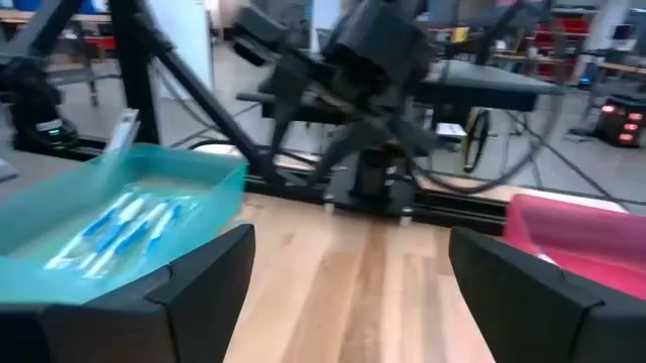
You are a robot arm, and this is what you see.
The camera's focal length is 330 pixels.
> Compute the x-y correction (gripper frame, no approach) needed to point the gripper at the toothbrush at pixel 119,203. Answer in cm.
left by 27.9 centimeters, then down by 12.0 centimeters
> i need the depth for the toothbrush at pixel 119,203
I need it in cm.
42.9 centimeters
